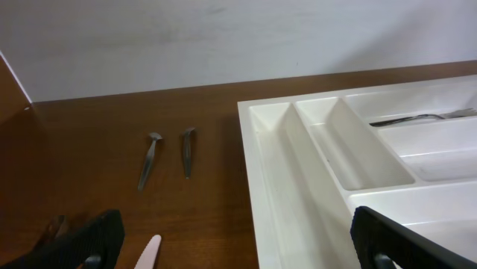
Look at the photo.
Is the pixel column number of the white tray @ [315, 181] lower than that of the image's centre column?
Answer: no
Is a small leftward camera yaw a good way to centre the white tray @ [315, 181]?
Answer: no
